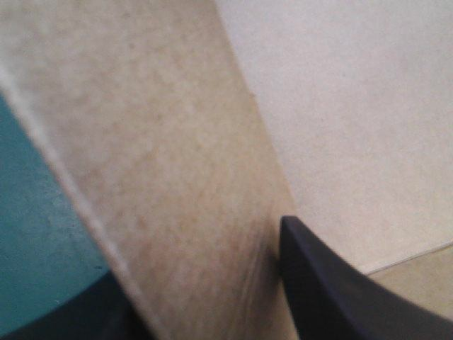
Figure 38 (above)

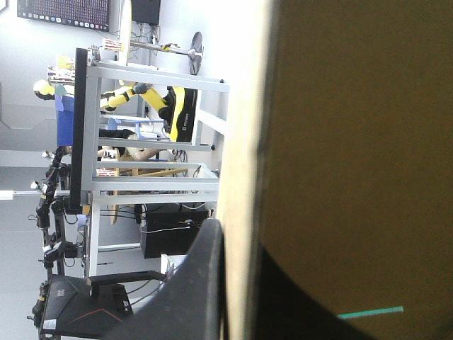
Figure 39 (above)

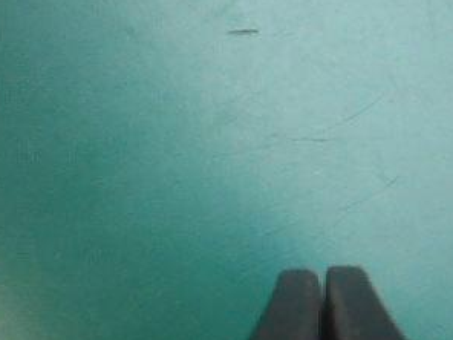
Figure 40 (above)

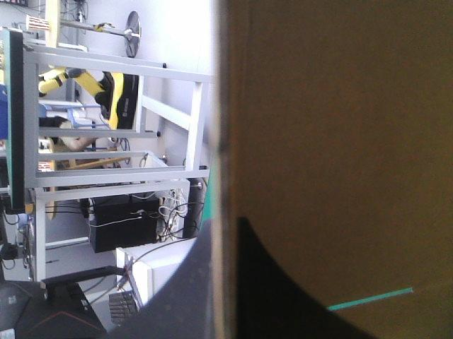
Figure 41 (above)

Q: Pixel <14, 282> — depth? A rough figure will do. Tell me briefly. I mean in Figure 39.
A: Pixel <14, 282> has a depth from the camera of 3022 mm.
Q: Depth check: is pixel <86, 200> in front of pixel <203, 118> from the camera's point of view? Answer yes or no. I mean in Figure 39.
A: Yes.
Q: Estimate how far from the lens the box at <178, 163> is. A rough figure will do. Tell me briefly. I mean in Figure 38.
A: The distance between the lens and the box at <178, 163> is 84 mm.
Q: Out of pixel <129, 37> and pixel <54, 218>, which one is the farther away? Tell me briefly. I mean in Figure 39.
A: Comparing how far pixel <129, 37> and pixel <54, 218> are from the camera, the farther is pixel <129, 37>.
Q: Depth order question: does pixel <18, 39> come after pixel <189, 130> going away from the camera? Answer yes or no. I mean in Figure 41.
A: No.
